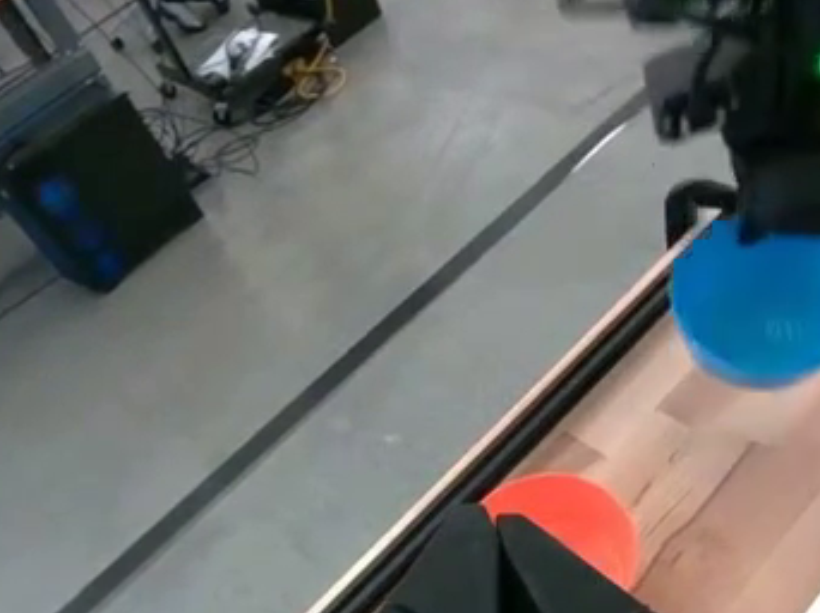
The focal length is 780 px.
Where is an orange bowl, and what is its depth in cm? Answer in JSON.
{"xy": [576, 511], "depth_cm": 51.4}
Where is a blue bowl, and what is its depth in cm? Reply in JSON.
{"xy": [773, 295], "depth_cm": 42.7}
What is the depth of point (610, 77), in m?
2.525
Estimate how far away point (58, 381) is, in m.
2.369
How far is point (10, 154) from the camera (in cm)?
226.6
